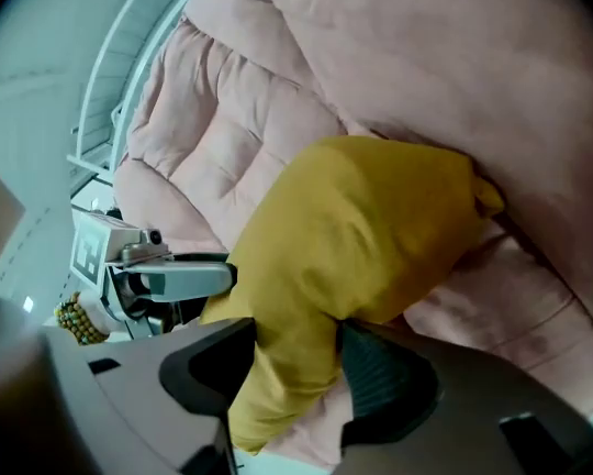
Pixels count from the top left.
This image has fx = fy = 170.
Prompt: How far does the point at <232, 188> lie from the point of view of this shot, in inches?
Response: 14

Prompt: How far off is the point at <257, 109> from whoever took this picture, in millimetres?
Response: 247

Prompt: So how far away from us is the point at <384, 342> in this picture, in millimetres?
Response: 56

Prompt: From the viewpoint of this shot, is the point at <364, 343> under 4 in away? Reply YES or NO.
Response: YES

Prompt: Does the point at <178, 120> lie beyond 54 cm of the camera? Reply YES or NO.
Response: NO

